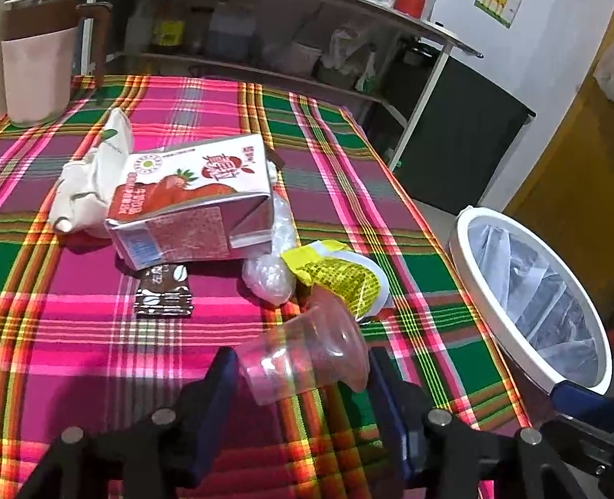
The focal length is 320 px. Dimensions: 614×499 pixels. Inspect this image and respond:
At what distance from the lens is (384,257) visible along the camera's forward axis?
217 mm

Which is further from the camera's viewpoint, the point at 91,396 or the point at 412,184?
the point at 412,184

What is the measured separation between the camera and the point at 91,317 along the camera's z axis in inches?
4.76

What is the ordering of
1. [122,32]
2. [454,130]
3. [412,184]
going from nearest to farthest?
[122,32]
[454,130]
[412,184]

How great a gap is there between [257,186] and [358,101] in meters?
1.225

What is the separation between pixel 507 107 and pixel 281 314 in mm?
1487

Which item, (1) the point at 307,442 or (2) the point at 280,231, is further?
(2) the point at 280,231

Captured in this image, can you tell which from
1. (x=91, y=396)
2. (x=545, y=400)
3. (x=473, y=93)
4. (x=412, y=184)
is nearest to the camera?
(x=91, y=396)

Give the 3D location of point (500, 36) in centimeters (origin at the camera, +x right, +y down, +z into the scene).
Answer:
(89.6, -100.5, 105.6)

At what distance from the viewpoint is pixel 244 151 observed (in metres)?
0.143

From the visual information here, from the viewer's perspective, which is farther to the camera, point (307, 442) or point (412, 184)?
point (412, 184)

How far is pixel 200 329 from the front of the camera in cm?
13.7

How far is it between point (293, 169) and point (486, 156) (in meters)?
1.385

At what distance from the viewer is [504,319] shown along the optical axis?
19.7cm

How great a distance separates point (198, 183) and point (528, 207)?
169.7cm

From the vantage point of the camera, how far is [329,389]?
0.136 meters

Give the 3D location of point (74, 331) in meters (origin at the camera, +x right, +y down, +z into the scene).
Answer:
(-0.104, 0.035, 0.113)

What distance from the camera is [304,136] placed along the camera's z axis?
12.71 inches

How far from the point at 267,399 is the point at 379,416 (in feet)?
0.150

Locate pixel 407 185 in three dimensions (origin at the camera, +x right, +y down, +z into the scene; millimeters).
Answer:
(460, -294, 1406)

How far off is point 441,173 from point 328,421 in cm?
144.3

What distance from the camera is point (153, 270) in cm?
14.1

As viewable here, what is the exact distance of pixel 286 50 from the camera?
0.968 m
